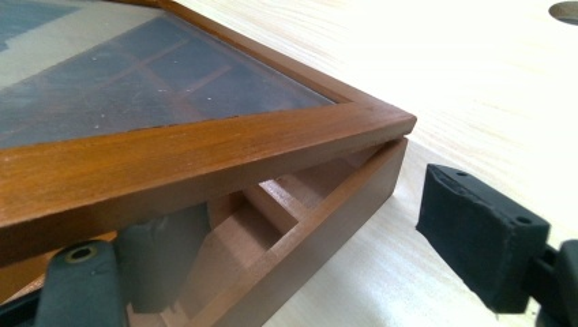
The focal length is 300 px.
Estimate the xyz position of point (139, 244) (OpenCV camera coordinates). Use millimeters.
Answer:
(-32, 17, 63)

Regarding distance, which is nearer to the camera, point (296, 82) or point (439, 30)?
point (296, 82)

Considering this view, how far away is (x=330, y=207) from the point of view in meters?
0.133

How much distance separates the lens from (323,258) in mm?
161

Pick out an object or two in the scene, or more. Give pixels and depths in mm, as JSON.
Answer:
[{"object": "side wall", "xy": [327, 210], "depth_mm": 132}, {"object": "lid", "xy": [205, 149], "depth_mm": 81}]

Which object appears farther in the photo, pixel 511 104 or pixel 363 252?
pixel 511 104

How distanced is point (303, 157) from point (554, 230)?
0.542 ft

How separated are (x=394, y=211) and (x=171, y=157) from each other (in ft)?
0.487

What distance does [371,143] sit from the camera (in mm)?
127

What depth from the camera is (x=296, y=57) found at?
0.302 meters

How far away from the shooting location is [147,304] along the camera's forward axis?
0.222 ft

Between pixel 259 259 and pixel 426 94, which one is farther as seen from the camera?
pixel 426 94

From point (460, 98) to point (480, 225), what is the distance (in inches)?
7.95

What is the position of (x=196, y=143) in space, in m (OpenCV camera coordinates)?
(-0.025, -0.005, 0.082)

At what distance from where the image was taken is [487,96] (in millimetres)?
234

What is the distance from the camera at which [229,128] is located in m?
0.093

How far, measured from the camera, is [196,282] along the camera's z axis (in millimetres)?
170
